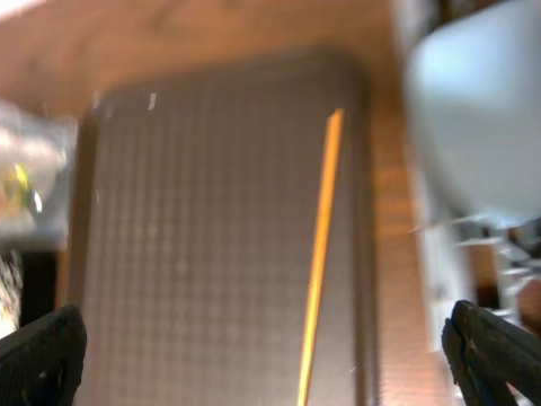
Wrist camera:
(1) Right or left: which way to slide the gripper toward the wooden chopstick?
1: right 2: left
Solution: 1
(2) how far in front of the tool tip is the wooden chopstick, along the approach
1: 23.0cm 2: 6.6cm 3: 12.3cm 4: 3.5cm
Solution: 1
